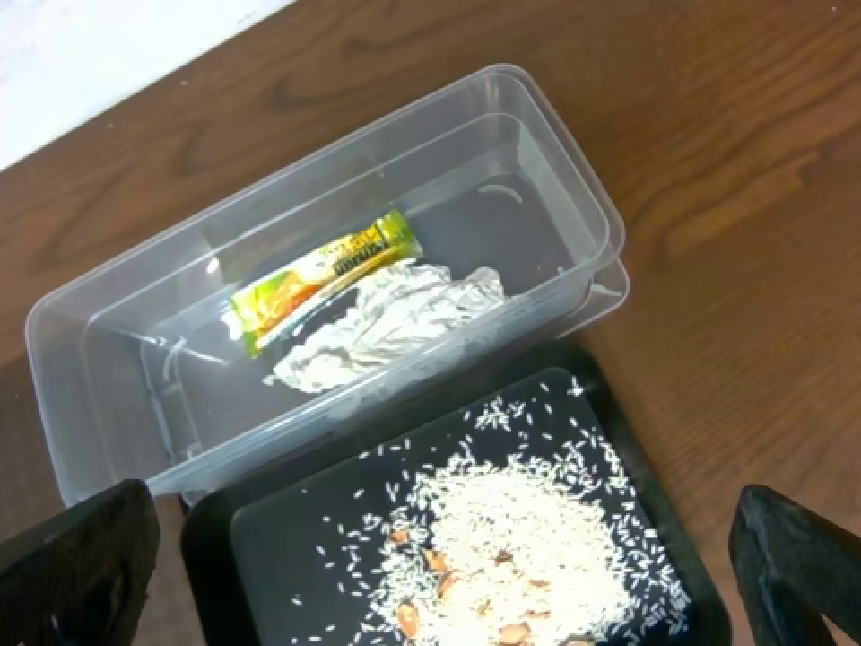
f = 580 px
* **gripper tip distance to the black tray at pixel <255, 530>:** 32.1 centimetres
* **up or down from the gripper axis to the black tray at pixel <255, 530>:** down
